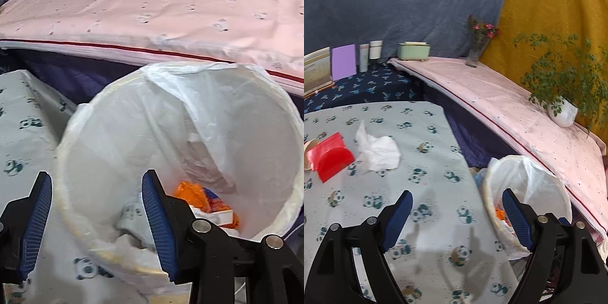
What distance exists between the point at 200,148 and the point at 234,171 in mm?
64

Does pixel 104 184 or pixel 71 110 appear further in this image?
pixel 71 110

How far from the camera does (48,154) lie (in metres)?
0.281

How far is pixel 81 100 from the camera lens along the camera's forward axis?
799 mm

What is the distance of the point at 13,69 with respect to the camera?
744 millimetres

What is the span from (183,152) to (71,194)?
213mm

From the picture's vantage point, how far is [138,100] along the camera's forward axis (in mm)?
324

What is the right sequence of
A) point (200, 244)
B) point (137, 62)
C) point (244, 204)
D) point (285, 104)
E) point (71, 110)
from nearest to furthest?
point (200, 244), point (285, 104), point (137, 62), point (244, 204), point (71, 110)

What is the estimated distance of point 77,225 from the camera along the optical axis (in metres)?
0.196

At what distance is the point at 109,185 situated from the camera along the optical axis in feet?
1.104

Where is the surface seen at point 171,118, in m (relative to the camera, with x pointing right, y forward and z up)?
(0.028, 0.347, 0.045)

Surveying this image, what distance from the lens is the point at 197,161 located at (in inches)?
16.14

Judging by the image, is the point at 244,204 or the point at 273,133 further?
the point at 244,204

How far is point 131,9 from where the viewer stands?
1.329 feet

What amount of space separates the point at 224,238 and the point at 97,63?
635 millimetres

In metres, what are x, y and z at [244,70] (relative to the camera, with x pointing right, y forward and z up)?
(0.105, 0.258, 0.084)

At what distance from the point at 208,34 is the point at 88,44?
19.2 centimetres

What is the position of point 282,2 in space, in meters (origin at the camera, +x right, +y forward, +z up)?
(0.227, 0.319, 0.222)

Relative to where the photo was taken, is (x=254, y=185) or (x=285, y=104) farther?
(x=254, y=185)

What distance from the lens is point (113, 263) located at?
0.174 meters

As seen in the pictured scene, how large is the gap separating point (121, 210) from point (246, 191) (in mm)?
193

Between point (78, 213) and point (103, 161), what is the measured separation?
0.120 meters

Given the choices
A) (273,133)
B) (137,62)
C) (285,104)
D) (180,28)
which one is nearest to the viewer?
(285,104)
